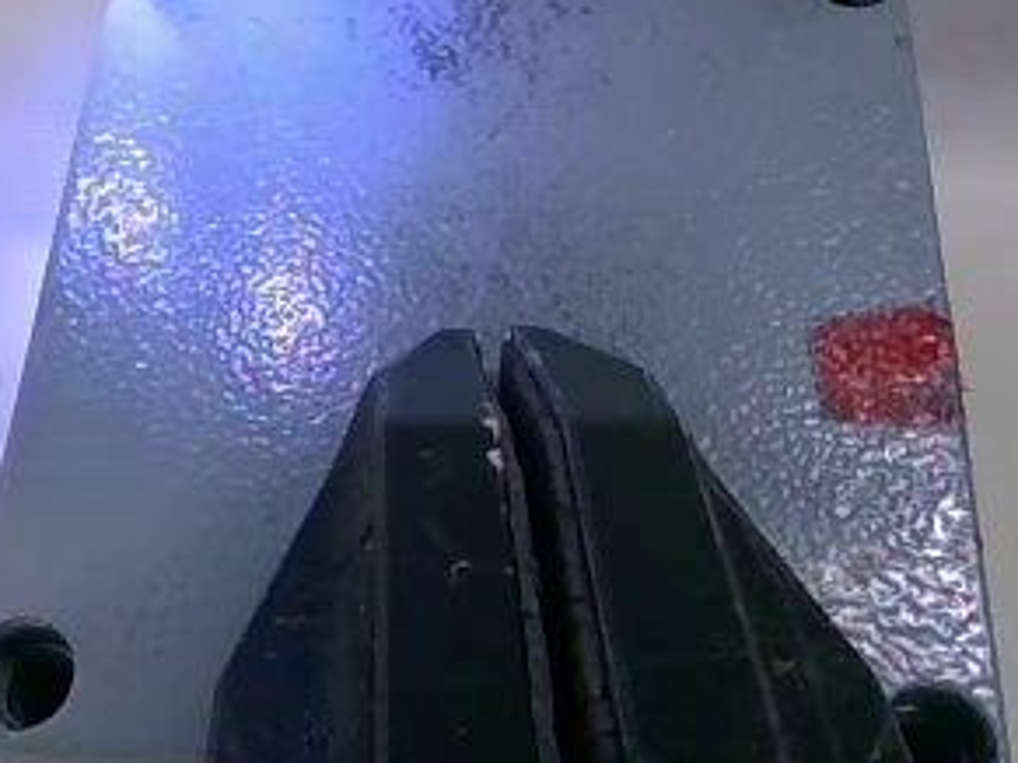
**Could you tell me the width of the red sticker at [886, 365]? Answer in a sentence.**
That'd be about 11 mm.

